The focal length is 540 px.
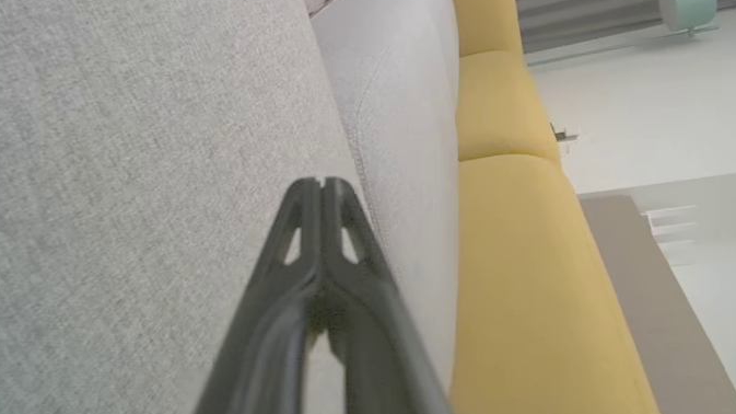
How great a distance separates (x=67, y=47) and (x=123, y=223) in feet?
0.181

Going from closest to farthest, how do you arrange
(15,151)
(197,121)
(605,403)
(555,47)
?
(15,151)
(197,121)
(605,403)
(555,47)

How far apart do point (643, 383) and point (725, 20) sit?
320.1 cm

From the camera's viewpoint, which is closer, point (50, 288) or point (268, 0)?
point (50, 288)

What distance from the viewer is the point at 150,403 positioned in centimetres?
16.4

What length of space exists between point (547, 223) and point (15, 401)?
1365 mm

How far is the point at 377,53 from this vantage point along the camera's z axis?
2.821 feet

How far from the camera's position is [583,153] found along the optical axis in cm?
228.0

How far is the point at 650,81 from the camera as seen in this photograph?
276.5 cm

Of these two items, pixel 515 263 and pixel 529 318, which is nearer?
pixel 529 318

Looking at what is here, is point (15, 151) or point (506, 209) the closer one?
point (15, 151)

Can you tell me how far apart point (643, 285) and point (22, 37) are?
171.0 cm

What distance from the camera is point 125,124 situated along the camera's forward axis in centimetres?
16.5

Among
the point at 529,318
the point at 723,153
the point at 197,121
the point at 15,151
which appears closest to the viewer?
the point at 15,151

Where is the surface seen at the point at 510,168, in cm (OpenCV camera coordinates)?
(43.3, -12.3, 168.1)

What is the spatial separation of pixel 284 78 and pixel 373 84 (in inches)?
18.17

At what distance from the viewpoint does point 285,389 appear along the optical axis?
6.7 centimetres

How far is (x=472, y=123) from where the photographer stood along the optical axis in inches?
78.37

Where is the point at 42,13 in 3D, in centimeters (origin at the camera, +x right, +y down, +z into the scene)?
(-9.2, -5.4, 13.7)

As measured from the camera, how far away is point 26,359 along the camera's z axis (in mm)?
126

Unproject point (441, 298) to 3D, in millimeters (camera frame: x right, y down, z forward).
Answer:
(112, 141, 864)

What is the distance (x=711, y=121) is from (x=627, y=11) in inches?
60.73

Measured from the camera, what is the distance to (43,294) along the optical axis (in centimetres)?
13.1
